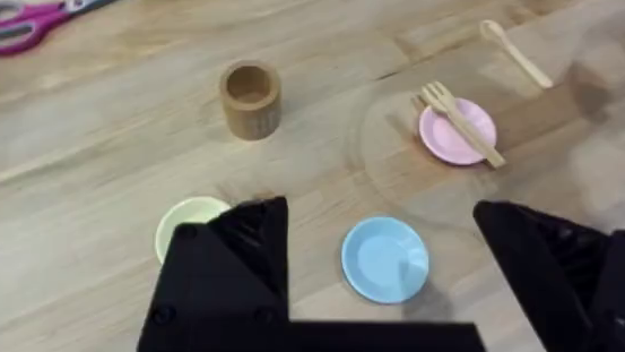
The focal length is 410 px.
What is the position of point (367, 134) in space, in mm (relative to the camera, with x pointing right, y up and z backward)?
(58, 44, -441)

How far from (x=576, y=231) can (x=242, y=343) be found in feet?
0.390

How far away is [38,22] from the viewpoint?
17.94 inches

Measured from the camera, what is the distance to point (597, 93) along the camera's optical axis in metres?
0.482

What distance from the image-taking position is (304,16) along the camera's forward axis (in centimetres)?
50.0

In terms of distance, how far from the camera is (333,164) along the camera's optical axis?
0.424 meters

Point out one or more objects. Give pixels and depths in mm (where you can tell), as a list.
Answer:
- pale yellow plate [185, 211]: 383 mm
- pink plate [443, 140]: 439 mm
- container [250, 100]
- light blue plate [383, 259]: 382 mm

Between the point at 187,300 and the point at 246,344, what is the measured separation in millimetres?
23

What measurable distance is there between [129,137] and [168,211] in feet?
0.312

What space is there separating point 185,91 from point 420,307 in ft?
1.064

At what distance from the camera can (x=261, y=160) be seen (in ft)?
1.377

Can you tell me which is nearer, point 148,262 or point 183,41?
point 148,262

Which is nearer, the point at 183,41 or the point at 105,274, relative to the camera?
the point at 105,274

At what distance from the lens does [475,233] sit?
404 mm

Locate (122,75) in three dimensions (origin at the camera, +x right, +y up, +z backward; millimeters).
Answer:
(-212, 112, -449)

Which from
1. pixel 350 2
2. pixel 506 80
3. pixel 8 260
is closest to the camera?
pixel 8 260

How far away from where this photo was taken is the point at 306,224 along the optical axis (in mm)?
395

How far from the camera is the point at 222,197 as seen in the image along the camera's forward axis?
0.401m
